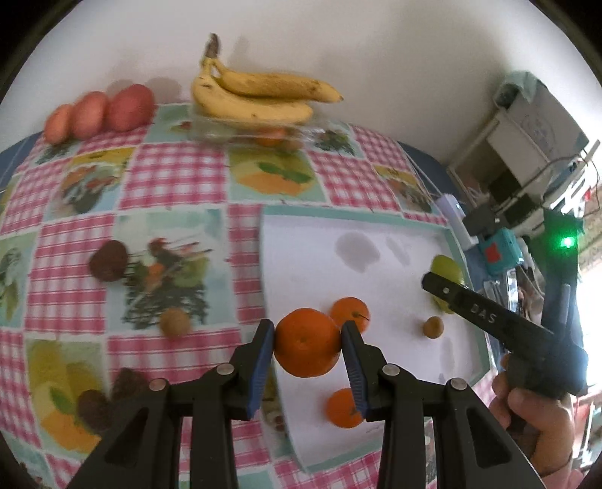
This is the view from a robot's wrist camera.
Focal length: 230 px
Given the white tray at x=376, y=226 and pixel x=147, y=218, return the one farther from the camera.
Probably the white tray at x=376, y=226.

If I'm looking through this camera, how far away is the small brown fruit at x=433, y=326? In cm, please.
The small brown fruit at x=433, y=326 sits about 22.9cm away.

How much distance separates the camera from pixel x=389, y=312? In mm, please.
The camera is 239mm from pixel x=389, y=312.

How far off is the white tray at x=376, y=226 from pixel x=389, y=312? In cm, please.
Estimated: 10.6cm.

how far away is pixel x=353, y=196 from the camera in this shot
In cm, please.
The camera is 29.6cm from pixel x=353, y=196.

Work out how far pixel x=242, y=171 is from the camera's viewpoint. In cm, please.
I'd say 25.3cm.

